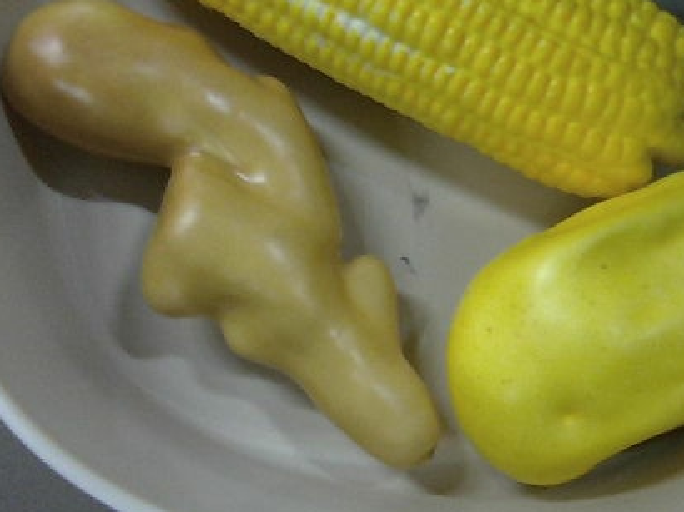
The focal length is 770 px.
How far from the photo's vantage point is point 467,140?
0.181m

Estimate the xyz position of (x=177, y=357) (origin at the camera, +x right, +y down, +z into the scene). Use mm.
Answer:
(-40, 25, 194)

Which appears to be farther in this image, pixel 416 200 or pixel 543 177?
pixel 416 200

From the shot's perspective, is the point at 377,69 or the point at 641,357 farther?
the point at 377,69

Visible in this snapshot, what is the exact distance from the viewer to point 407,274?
204 millimetres

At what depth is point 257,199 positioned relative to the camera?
0.573 feet

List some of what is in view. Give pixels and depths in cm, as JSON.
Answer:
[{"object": "pan", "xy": [427, 209], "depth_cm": 20.9}, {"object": "corn cob", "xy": [392, 7], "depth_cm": 17.1}, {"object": "ginger root", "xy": [252, 225], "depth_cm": 17.1}, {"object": "yellow vegetable", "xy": [646, 324], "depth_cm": 15.3}]

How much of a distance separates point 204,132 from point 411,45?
51 mm

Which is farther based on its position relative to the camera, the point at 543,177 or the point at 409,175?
the point at 409,175

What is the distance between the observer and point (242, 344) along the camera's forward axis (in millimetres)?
174

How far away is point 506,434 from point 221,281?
0.069m

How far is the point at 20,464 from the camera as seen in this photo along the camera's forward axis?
0.202m

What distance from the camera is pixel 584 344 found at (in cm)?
15.2

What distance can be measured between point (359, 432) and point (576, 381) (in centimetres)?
4.8

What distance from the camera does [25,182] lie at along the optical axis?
0.191m

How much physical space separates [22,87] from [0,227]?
3.2 centimetres

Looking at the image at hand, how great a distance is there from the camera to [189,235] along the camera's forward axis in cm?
16.9

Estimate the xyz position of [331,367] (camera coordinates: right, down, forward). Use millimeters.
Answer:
(-2, 24, 170)
